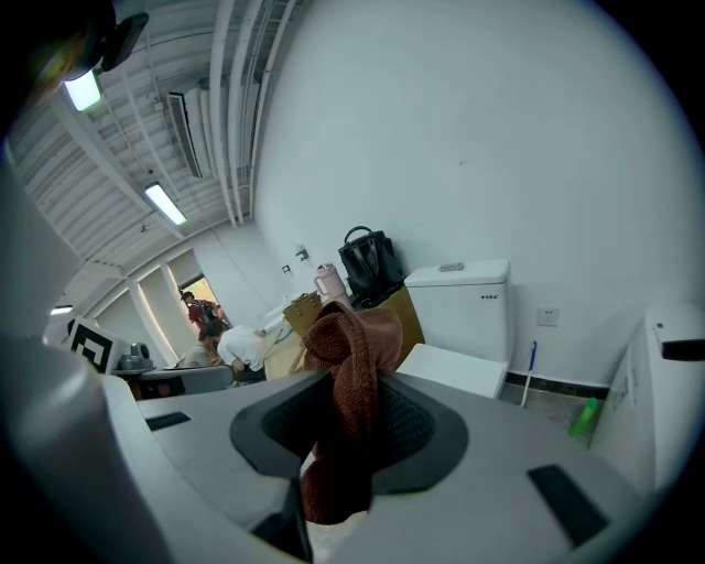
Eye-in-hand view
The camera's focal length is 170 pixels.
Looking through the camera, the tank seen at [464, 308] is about 47 cm away.
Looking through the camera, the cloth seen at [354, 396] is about 8 cm away.
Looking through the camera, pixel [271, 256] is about 350 cm away.
